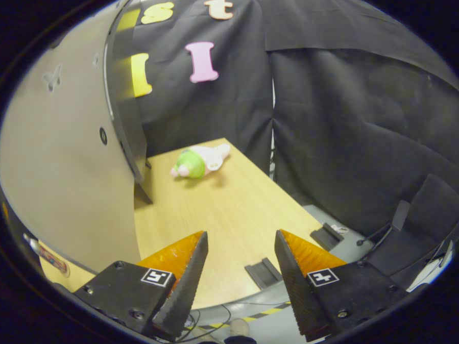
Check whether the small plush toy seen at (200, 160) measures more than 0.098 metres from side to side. Yes
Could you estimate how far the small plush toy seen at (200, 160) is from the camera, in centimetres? 50.6
